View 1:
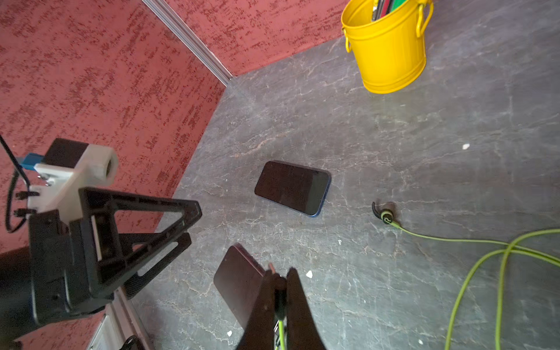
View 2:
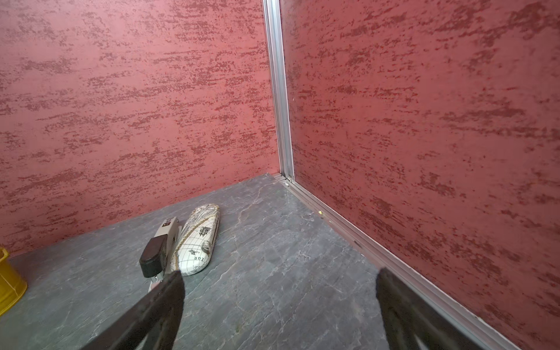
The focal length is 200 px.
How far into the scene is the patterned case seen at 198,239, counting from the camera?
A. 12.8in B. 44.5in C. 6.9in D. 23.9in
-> A.
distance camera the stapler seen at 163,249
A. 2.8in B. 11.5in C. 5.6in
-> B.
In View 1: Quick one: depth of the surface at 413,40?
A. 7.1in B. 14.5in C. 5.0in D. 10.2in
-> D.
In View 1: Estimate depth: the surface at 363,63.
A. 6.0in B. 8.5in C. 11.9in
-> C.
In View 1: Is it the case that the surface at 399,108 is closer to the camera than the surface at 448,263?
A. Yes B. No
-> B.
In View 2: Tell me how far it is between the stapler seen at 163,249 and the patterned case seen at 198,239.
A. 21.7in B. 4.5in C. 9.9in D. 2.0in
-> D.
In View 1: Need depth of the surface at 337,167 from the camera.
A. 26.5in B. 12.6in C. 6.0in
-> B.
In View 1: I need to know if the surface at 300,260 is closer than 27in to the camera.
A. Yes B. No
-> A.
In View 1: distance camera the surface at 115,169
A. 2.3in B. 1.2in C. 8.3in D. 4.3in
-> C.
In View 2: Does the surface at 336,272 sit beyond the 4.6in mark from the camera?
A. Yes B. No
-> A.
